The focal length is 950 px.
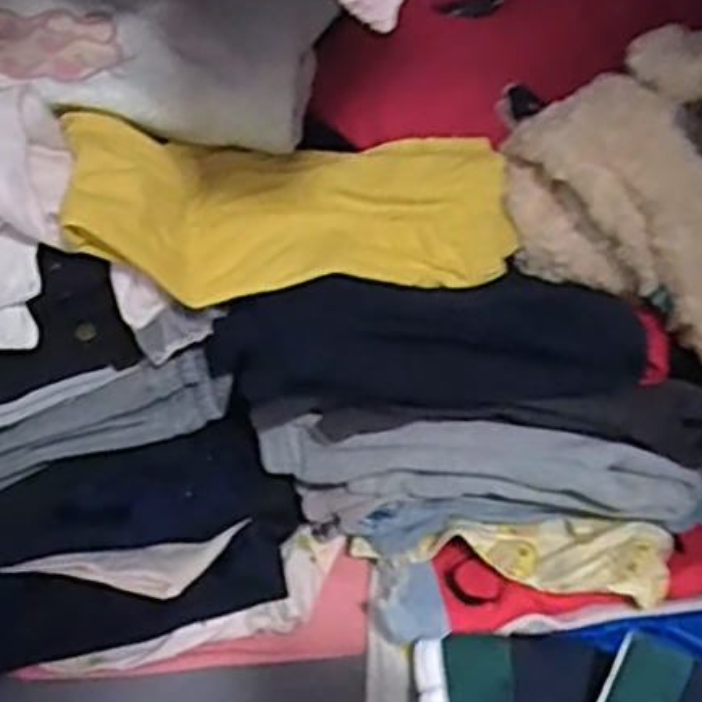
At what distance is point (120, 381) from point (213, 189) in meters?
0.17

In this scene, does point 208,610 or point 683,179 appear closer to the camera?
point 683,179

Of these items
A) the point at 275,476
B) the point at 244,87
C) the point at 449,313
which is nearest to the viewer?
the point at 449,313

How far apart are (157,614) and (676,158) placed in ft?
1.75

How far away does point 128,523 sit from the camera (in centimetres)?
76.0

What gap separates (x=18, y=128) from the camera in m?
0.63

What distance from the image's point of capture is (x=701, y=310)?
2.197ft

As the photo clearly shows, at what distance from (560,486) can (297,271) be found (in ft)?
0.82

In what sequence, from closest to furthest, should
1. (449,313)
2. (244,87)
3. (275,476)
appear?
(449,313) < (244,87) < (275,476)

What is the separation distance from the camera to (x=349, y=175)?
2.417 feet

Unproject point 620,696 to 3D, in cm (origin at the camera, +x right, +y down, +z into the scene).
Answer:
(8.0, 10.2, 28.0)

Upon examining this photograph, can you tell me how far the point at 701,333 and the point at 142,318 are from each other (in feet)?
1.31

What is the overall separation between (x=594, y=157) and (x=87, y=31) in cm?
39.6

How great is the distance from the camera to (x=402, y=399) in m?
0.71

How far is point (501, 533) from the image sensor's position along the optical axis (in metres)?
0.78

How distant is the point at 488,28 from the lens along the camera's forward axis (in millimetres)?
883

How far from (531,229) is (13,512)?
0.47m

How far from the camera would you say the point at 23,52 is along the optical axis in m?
0.71

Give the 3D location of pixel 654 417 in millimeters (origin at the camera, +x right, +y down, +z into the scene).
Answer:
(221, 48, 688)

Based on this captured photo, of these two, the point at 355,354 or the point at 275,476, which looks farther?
the point at 275,476

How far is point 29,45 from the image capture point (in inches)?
28.52

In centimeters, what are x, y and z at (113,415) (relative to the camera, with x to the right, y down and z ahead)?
(-18.3, 5.0, 73.9)

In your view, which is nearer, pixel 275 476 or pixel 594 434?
pixel 594 434
